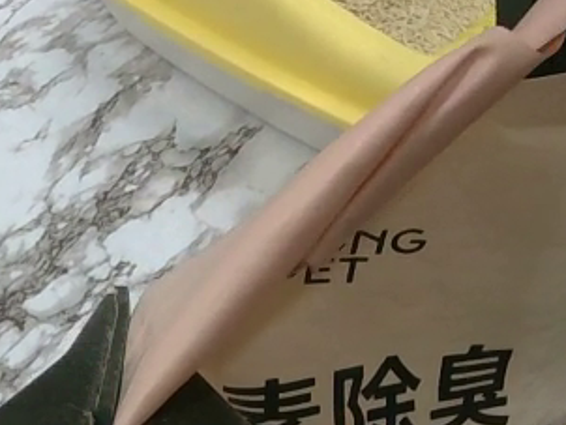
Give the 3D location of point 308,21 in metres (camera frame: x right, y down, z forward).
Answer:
(0.011, -0.092, 0.360)

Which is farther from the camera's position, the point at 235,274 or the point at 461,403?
the point at 461,403

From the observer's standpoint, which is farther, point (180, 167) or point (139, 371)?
point (180, 167)

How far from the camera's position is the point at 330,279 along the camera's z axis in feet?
0.484

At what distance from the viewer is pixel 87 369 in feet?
0.328

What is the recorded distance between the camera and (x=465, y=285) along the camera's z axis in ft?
0.539

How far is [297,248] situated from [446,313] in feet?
0.223

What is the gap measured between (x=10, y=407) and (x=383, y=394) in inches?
3.87

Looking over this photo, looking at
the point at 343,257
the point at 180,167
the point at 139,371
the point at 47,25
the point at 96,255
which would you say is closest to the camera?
the point at 139,371

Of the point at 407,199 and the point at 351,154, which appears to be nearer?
the point at 351,154

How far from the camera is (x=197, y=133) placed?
476 millimetres

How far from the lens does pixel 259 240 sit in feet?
0.346

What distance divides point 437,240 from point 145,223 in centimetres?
30.7

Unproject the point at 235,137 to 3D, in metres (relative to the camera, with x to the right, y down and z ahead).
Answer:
(-0.031, -0.048, 0.471)

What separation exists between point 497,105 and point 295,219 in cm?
6.1

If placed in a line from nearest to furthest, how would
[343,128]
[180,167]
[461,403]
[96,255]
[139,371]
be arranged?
1. [139,371]
2. [461,403]
3. [343,128]
4. [96,255]
5. [180,167]

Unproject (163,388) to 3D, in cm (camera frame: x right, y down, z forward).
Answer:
(-1.5, 2.2, 9.1)

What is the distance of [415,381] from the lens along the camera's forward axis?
170mm

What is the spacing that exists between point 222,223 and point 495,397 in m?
0.267

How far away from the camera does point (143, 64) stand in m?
0.516

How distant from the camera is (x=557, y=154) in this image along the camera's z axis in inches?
6.27

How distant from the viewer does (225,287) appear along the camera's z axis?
101mm

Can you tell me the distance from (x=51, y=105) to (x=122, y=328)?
416 mm
